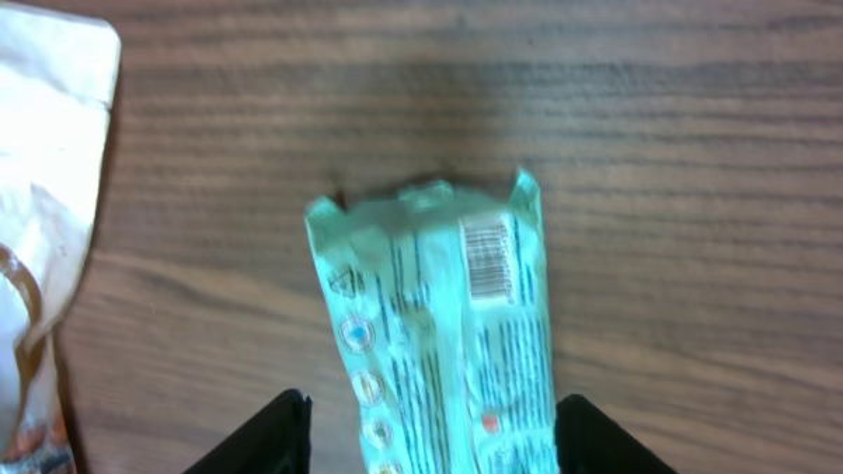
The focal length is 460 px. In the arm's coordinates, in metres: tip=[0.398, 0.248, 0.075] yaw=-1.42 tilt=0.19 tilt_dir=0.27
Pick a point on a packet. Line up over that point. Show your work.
Packet: at (435, 309)
Spot straight below the gripper: (448, 321)
Error right in the image ≈ -0.004 m
Error up in the image ≈ 0.004 m
Image right, in the arm's axes = (cos(yaw), sin(yaw)) = (cos(-1.42), sin(-1.42)) = (0.150, -0.989)
Image up, in the arm's axes = (-sin(yaw), cos(yaw)) = (0.989, 0.150)
Move = error right · image right + error up · image up = -0.004 · (0.150, -0.989) + 0.004 · (0.989, 0.150) = (0.003, 0.005) m
Goal = tip + move = (0.398, 0.248) + (0.003, 0.005) = (0.401, 0.253) m
Distance to move = √(0.003² + 0.005²) = 0.006 m
Lined up before the move (within 0.02 m)? 0.006 < 0.02, so yes
